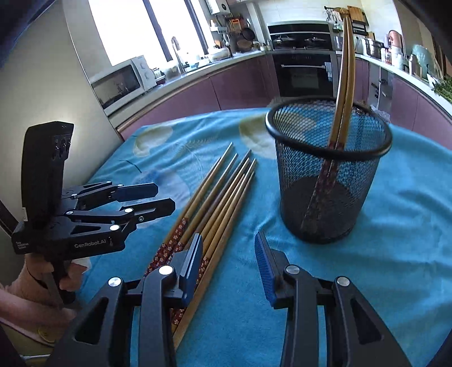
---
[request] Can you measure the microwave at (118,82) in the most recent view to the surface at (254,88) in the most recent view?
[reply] 1412 millimeters
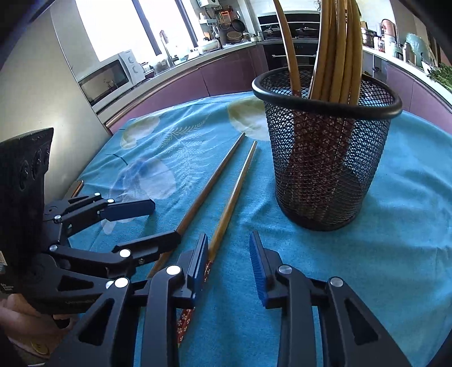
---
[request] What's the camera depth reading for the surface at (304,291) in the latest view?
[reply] 62 millimeters
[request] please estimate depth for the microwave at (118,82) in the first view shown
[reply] 641 millimeters
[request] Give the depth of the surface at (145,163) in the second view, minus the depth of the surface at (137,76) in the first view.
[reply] -457 millimeters
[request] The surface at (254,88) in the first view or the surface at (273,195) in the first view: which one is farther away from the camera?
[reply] the surface at (254,88) in the first view
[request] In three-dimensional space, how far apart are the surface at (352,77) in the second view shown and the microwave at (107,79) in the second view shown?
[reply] 1018 millimeters
